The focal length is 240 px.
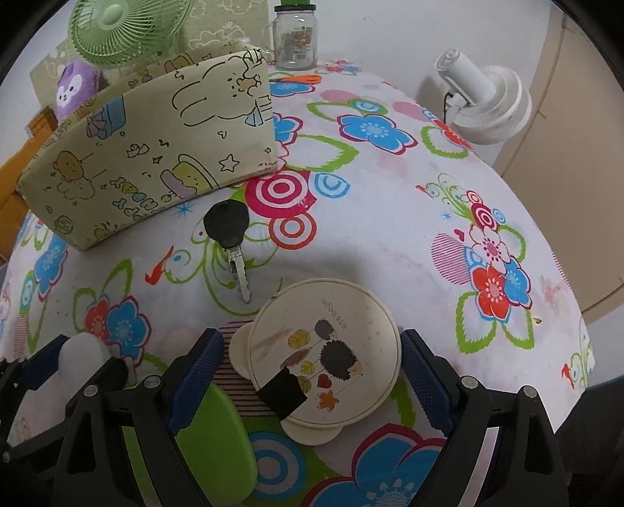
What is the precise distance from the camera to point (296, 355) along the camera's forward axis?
10.6 cm

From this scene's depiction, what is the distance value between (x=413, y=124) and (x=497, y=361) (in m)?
0.256

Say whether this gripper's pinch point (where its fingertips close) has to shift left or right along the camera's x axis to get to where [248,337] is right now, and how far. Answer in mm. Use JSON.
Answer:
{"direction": "left", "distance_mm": 31}

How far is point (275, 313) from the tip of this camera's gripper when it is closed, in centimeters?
2.6

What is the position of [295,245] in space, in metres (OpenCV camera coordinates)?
(-0.009, -0.013, 0.145)

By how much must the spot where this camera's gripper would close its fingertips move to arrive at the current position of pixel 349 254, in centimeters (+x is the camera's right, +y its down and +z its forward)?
(2.2, -4.4, 1.3)

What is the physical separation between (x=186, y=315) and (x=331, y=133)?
201 millimetres

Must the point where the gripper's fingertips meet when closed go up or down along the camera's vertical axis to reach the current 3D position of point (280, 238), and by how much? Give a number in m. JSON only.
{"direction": "up", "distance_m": 0.054}

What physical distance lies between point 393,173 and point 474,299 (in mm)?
116

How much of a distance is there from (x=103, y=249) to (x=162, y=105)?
130 millimetres

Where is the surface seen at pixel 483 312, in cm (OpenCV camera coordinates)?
(11.0, 2.9, 12.2)

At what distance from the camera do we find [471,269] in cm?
13.6

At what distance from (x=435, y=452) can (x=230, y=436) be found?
10.5 centimetres

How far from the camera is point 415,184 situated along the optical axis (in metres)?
0.173

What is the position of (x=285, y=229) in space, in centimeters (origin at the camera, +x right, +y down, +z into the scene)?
(-1.6, -2.4, 15.1)

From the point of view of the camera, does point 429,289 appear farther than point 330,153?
No

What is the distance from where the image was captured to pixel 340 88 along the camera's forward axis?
277 mm

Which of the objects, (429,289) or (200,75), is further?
(429,289)

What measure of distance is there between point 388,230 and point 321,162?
8.1 cm

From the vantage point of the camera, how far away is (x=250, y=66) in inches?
3.78

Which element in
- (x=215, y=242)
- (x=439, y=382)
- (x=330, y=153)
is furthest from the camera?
(x=330, y=153)

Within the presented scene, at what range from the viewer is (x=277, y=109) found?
0.780 feet

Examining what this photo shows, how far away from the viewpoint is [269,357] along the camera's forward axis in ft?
0.347

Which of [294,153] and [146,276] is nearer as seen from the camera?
[146,276]

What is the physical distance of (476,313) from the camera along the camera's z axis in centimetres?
12.2

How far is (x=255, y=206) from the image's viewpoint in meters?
0.161

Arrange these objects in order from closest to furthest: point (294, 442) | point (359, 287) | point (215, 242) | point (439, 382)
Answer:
point (439, 382) < point (294, 442) < point (359, 287) < point (215, 242)
